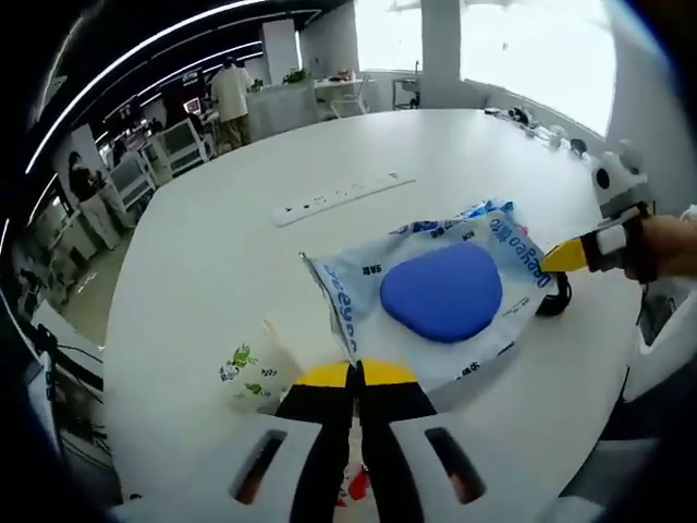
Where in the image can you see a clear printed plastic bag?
(359, 278)

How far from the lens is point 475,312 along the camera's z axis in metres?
0.155

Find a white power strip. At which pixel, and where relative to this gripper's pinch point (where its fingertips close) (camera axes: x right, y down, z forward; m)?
[343, 196], offset (-0.021, -0.167, 0.297)

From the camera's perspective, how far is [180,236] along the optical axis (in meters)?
0.394

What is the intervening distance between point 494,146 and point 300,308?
0.788 metres

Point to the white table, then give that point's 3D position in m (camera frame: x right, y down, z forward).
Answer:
(207,272), at (-0.241, 0.023, 0.317)

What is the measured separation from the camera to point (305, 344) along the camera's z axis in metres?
0.236

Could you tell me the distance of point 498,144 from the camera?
63.7 centimetres

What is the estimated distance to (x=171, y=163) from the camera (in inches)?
65.92

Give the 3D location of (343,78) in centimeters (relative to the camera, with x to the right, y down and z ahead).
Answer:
(-18.3, -265.4, 262.9)

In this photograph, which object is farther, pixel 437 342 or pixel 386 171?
pixel 386 171

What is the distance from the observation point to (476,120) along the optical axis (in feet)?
2.853

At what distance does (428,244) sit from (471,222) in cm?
5.5

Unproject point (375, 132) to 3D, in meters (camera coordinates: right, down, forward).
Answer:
(0.064, -0.422, 0.684)

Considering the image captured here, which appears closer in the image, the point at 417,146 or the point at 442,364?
the point at 442,364

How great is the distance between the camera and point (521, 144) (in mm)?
670

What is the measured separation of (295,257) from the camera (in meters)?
0.325

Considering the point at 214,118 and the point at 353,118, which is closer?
the point at 353,118

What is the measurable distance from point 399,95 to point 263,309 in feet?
10.831

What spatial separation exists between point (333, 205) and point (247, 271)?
0.189 metres
